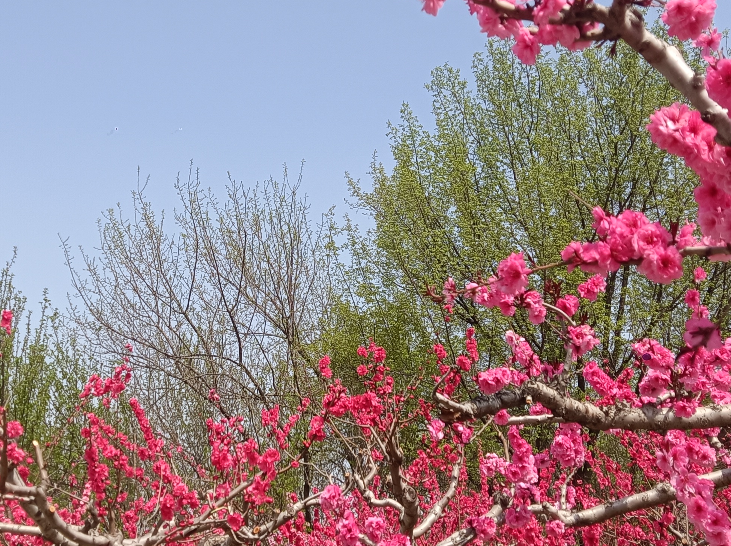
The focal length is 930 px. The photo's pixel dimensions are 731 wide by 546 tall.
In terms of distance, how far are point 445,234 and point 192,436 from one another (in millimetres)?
6332

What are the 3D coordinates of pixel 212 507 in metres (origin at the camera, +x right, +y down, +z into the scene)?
(-1.11, 1.69, 6.71)

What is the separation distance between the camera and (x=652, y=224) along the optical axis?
11.0 feet

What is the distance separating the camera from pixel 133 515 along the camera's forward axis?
10844mm

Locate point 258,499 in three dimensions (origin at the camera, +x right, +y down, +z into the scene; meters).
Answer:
(-0.79, 1.65, 6.79)

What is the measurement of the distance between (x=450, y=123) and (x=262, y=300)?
15.4ft

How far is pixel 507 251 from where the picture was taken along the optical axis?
15047mm

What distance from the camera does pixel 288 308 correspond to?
16962 mm

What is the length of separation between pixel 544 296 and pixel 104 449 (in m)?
5.78

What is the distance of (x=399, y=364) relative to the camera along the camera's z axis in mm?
16789

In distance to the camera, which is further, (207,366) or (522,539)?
(207,366)

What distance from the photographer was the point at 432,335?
16332 mm

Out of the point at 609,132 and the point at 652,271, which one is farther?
the point at 609,132

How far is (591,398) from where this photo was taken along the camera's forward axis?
37.2 feet

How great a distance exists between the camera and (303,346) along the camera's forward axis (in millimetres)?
16592

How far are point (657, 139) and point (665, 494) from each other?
1.93 m

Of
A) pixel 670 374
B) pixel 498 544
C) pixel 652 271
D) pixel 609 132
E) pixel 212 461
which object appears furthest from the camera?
pixel 609 132

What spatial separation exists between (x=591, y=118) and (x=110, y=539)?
487 inches

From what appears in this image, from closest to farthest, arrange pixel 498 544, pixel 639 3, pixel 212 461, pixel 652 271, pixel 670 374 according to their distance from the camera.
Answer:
pixel 639 3
pixel 652 271
pixel 670 374
pixel 212 461
pixel 498 544

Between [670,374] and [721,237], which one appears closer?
[721,237]

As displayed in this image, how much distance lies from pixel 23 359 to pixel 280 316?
207 inches

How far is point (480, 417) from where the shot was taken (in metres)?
4.03

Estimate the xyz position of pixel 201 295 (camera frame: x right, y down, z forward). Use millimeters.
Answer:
(-3022, 408, 16978)
